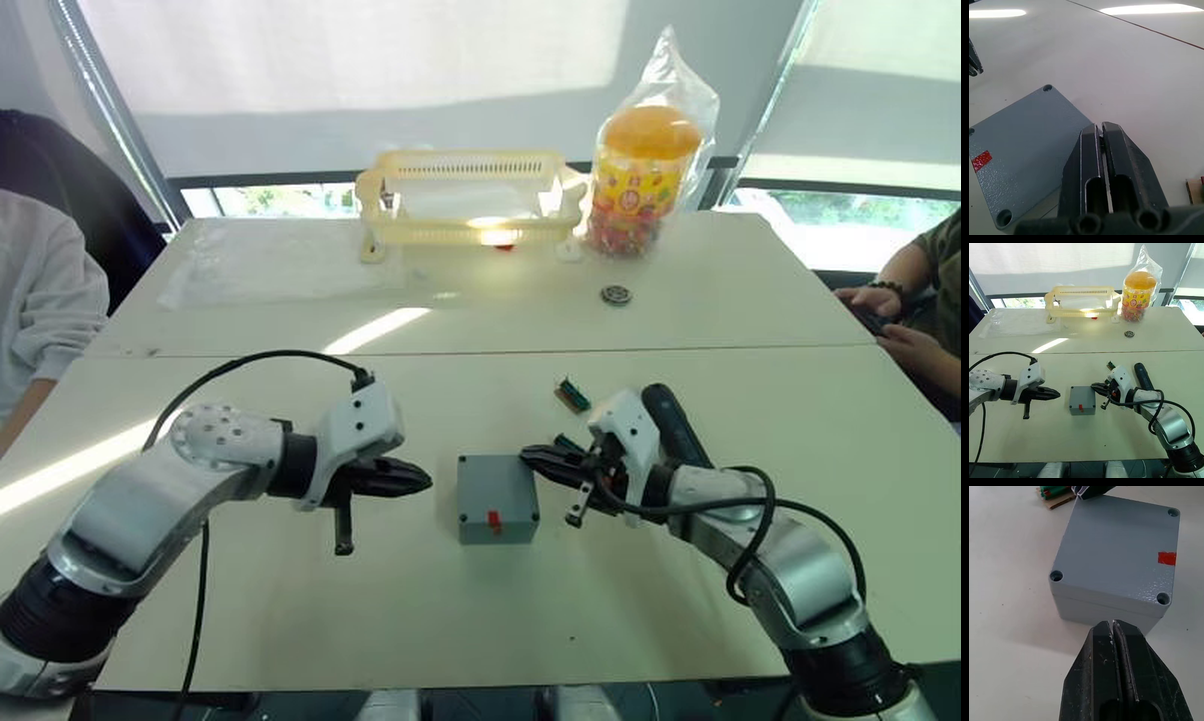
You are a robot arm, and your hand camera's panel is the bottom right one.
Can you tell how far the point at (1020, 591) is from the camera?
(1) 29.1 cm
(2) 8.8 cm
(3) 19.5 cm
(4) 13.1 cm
3

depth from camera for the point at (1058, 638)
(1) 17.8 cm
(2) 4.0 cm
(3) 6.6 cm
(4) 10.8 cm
1

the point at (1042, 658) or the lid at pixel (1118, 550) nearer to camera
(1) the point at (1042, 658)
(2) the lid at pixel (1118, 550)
2

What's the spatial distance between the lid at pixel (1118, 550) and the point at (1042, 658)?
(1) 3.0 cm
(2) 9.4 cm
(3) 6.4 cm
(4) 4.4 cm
2

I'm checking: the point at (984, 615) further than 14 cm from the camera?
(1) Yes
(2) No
1

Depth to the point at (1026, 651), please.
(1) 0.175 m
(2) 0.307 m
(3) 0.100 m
1

